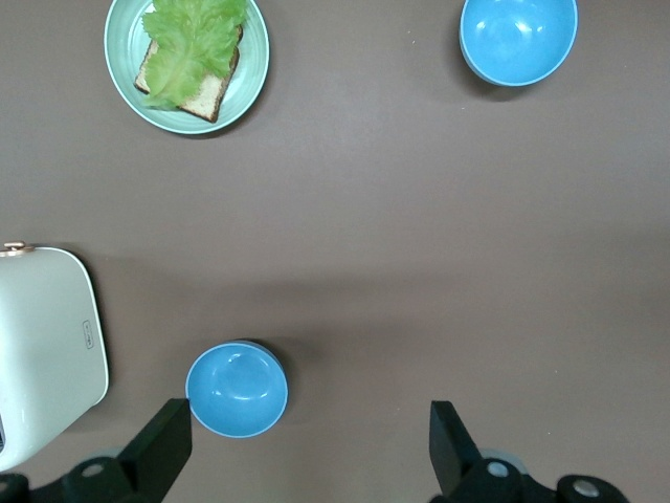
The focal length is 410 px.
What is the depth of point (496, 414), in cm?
60.7
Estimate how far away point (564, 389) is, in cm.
59.9
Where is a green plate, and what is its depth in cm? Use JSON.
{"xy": [127, 39], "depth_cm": 49.7}
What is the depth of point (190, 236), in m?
0.556
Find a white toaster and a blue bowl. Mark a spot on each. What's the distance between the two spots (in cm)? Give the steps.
White toaster: pixel (54, 377), depth ≈ 46.6 cm
Blue bowl: pixel (515, 41), depth ≈ 50.4 cm
Gap in the image plane ≈ 68.7 cm
Depth gap = 50.4 - 46.6 = 3.8 cm
Total distance = √(gap in the image plane² + depth gap²) = √(68.7² + 3.8²) = 68.8 cm
